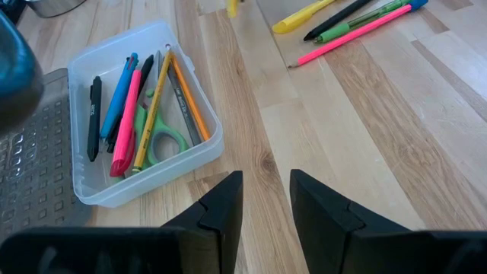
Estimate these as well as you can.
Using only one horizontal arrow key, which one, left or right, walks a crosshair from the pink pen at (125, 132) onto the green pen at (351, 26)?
right
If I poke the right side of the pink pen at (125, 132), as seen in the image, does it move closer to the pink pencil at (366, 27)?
no
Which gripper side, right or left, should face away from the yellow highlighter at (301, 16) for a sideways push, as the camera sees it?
left
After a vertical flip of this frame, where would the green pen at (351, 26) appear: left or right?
right
